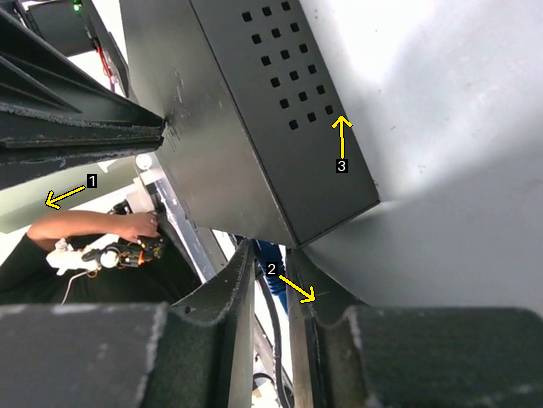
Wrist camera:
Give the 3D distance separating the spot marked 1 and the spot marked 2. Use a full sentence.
distance from the spot marked 1 to the spot marked 2 is roughly 2167mm
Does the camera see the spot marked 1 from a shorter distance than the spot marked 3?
no
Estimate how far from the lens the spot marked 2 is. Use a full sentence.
Looking through the camera, the spot marked 2 is about 80mm away.
